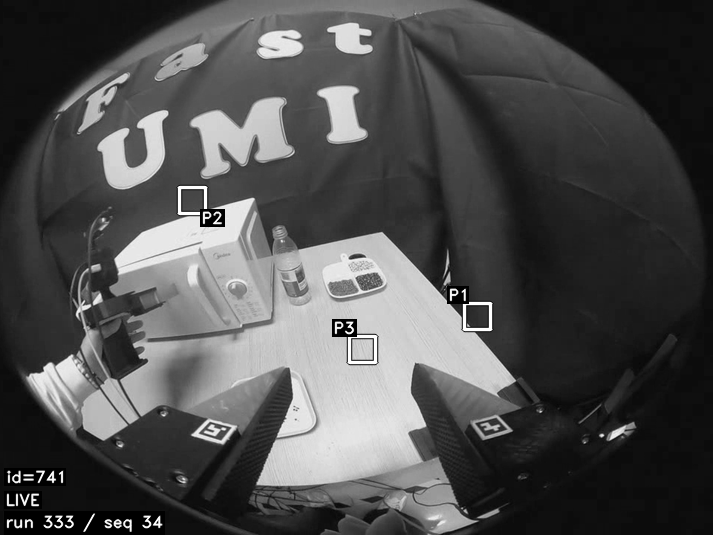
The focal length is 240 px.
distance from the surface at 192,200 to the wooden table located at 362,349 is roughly 76.8 cm
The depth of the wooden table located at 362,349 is 44.7 cm.
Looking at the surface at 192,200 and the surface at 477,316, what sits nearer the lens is the surface at 192,200.
